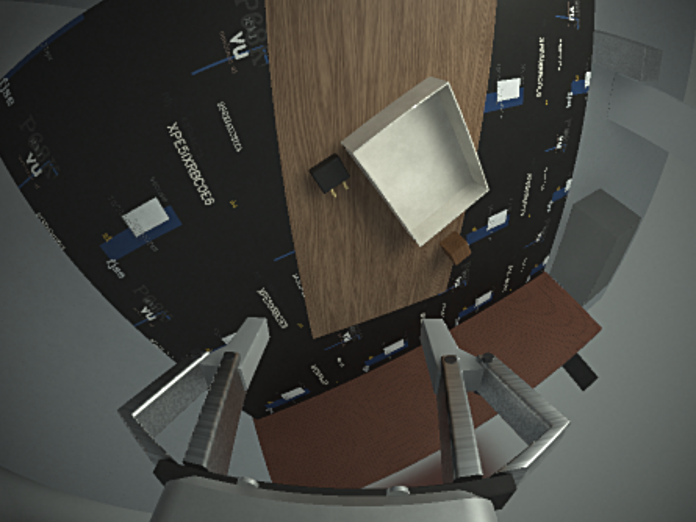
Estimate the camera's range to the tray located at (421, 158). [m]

It's roughly 0.43 m from the lens.

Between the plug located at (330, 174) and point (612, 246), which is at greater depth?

Point (612, 246) is further.

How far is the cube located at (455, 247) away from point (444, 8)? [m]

Approximately 0.40 m.

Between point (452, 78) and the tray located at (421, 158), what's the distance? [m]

Roughly 0.13 m.

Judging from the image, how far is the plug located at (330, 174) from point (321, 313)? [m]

Looks like 0.28 m.

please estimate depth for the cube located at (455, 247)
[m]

The cube located at (455, 247) sits about 0.55 m away.

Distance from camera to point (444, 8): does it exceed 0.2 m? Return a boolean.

True

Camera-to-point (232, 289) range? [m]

About 0.46 m from the camera.

